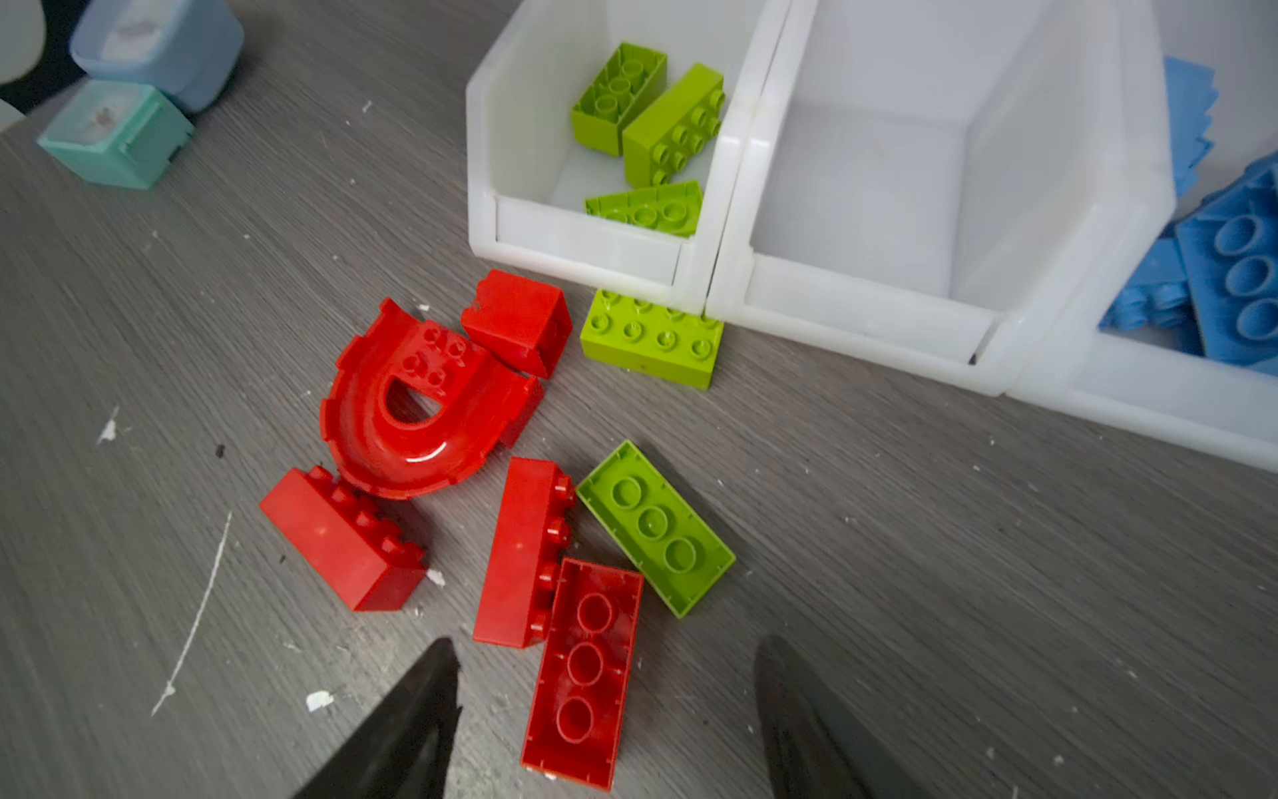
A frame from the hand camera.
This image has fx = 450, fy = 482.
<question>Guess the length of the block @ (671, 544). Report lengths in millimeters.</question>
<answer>about 65 millimetres</answer>
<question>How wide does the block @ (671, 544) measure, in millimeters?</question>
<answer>about 31 millimetres</answer>
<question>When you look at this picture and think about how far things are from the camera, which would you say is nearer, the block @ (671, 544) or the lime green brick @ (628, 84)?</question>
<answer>the block</answer>
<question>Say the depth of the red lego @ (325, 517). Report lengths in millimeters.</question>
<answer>about 179 millimetres</answer>
